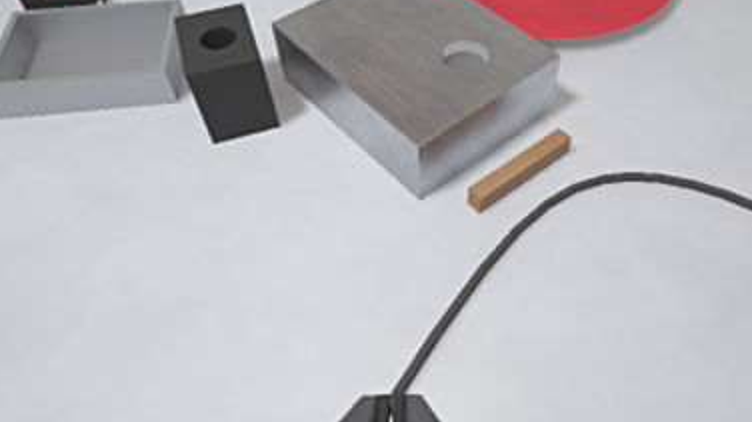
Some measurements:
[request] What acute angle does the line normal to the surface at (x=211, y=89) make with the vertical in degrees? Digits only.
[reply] 90
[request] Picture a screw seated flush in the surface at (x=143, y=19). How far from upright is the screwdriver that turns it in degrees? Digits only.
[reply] 90
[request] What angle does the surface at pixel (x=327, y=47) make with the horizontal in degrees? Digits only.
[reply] 0
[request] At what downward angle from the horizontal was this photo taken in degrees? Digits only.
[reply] 52
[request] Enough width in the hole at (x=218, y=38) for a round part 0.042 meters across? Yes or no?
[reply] no
